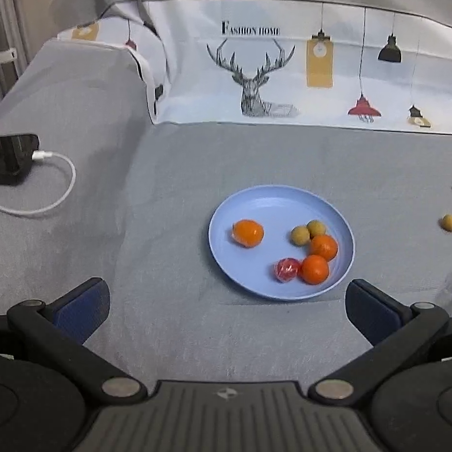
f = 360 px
Operator: Should a planner that only sees the left half of the picture be able to grasp the small yellow fruit at (298,237)?
Robot: No
Operator: Does the orange fruit at (315,270) come before or after the image centre in a right-to-left scan?
Robot: Before
